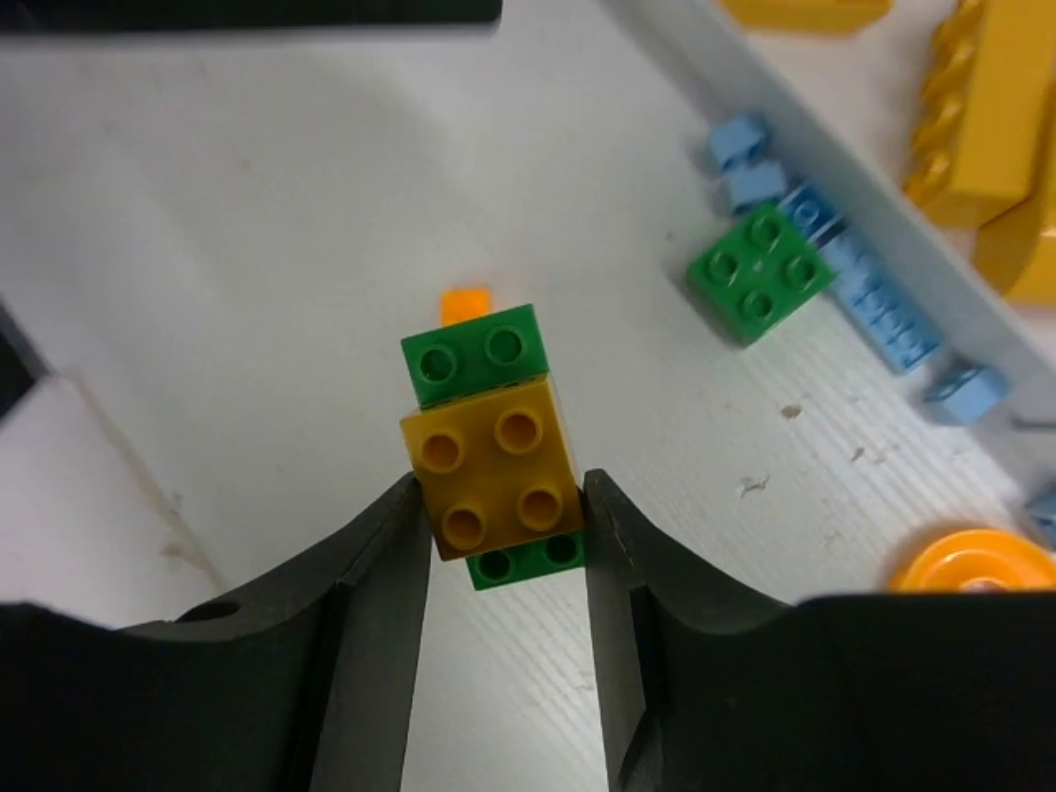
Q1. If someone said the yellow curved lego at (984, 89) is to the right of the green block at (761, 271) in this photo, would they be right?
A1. yes

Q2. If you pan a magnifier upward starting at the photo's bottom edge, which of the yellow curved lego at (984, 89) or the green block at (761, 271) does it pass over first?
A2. the green block

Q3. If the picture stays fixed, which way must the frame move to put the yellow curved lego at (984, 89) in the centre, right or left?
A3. right

